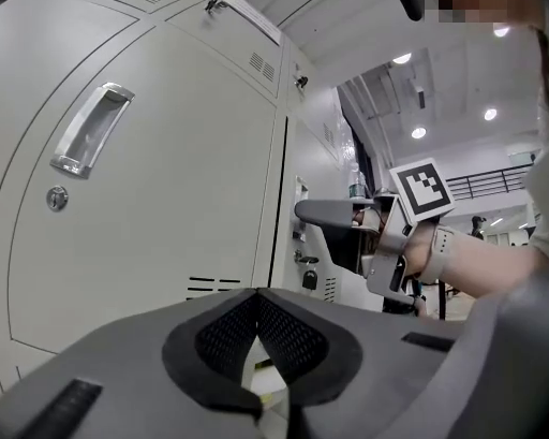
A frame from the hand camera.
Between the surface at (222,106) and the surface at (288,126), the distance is 6.2 in.
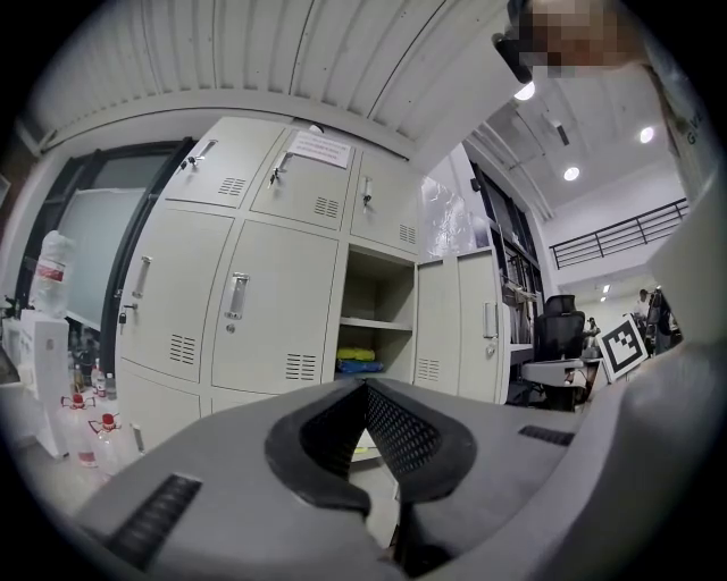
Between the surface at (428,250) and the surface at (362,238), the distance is 13.5 in.
